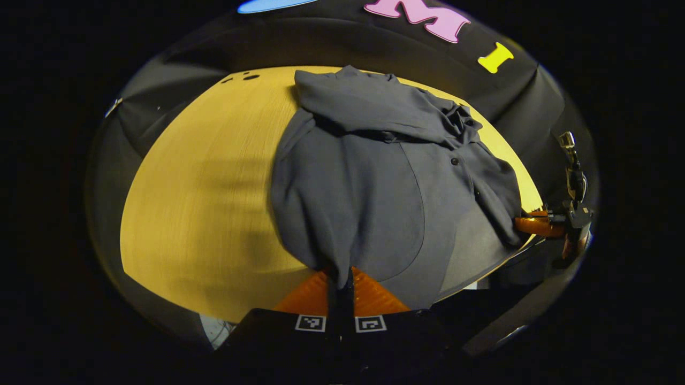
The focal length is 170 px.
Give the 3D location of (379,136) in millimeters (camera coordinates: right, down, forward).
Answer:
(55, -101, 234)

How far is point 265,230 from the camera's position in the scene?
0.157m

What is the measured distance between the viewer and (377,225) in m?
0.168

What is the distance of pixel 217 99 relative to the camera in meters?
0.272

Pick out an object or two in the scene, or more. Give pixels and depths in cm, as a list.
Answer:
- dark grey button-front fabric garment (374, 187): 19.0 cm
- round yellow wood-grain counter (203, 203): 15.6 cm

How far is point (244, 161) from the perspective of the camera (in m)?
0.193

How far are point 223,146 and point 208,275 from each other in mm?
198

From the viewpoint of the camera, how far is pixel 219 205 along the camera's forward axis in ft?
0.524

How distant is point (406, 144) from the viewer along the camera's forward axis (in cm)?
24.2

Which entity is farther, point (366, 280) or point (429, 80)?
point (429, 80)

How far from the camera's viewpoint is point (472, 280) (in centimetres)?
14.6

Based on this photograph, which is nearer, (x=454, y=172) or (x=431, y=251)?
(x=431, y=251)

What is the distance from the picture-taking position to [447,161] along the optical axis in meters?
0.239

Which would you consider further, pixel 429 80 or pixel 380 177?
pixel 429 80

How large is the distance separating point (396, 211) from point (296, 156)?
0.451 feet

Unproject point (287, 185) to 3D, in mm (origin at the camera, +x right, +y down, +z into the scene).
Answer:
(-58, -14, 177)

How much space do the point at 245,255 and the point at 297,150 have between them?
151 millimetres

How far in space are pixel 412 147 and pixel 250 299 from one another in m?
0.307
